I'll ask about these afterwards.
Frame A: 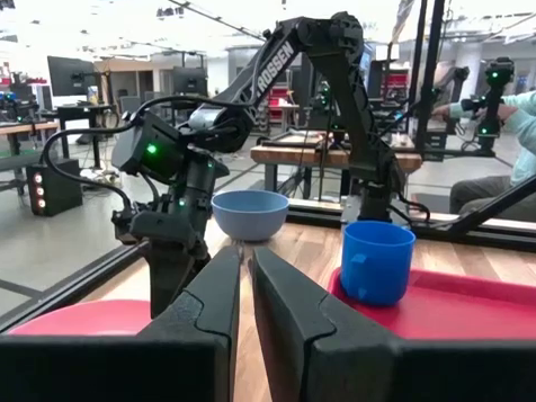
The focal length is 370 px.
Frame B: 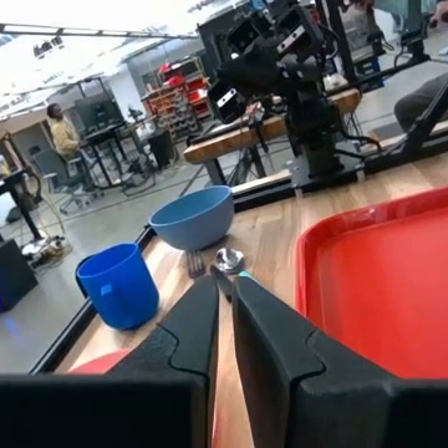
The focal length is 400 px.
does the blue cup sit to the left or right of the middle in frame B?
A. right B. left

B

